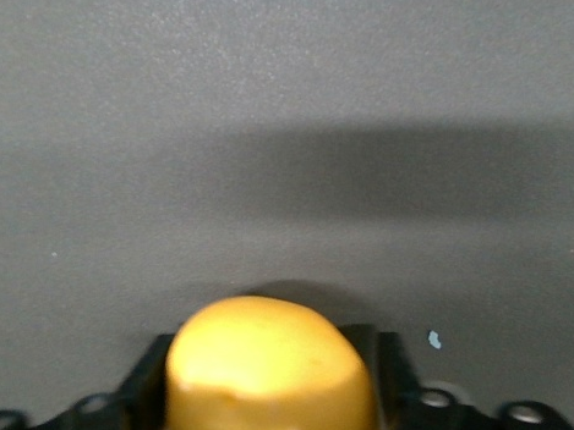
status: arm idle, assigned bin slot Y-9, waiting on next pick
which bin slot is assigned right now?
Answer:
The assigned bin slot is Y-9.
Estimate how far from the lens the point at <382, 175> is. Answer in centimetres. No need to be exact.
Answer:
14
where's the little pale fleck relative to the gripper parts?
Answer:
It's on the grey surface, just above the black gripper part on the right.
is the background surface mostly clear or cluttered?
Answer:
It's mostly clear.
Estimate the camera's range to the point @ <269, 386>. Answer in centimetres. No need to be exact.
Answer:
12
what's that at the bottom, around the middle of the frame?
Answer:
a smooth, rounded yellow object
